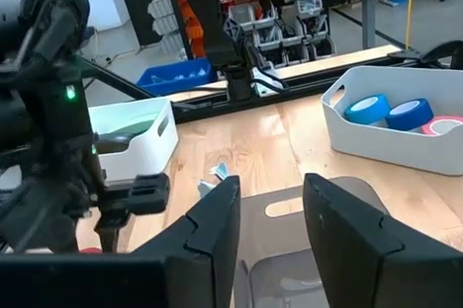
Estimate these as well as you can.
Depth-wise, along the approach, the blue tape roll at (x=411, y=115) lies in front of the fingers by 32.8 cm.
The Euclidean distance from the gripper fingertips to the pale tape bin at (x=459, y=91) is 44.7 cm.
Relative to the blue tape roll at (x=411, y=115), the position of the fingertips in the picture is lower.
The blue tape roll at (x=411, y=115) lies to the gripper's right.
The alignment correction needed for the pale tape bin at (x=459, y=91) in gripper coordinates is 29.3 cm right and 4.6 cm down.
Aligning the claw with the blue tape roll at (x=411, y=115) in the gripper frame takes 22.8 cm right and 7.8 cm down.
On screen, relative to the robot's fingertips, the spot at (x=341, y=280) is lower.
